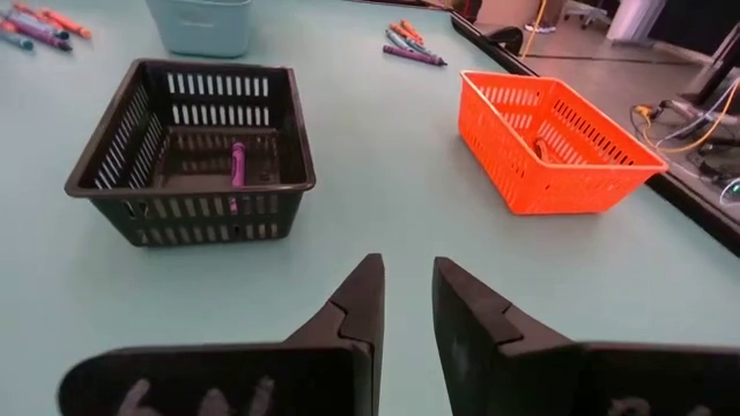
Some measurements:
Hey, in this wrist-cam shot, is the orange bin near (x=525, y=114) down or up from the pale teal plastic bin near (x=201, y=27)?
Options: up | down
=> down
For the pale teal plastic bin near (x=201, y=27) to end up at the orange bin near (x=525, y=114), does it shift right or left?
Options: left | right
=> right
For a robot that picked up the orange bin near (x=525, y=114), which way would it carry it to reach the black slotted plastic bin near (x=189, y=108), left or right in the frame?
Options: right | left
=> left
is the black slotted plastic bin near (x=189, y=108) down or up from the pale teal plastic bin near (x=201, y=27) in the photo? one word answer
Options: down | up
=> down
